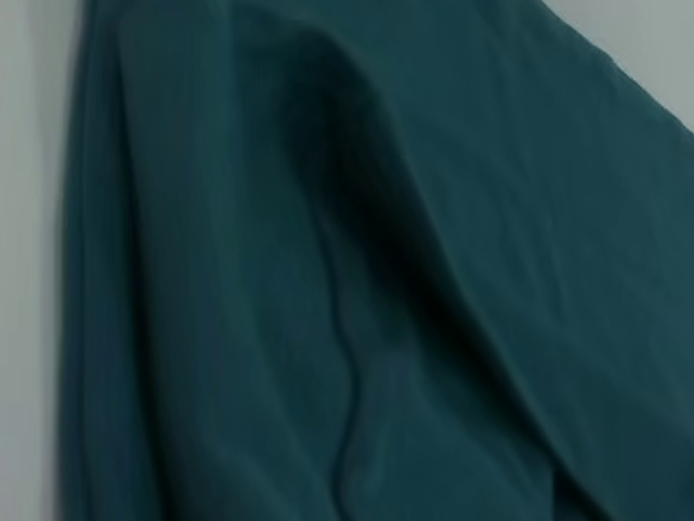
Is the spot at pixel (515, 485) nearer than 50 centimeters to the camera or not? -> Yes
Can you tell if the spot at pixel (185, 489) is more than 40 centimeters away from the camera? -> No
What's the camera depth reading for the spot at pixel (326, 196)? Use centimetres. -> About 31.8 centimeters
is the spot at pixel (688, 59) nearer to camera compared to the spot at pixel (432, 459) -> No
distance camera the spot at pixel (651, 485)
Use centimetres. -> About 36.3 centimeters
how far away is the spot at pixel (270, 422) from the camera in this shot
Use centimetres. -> About 25.0 centimeters
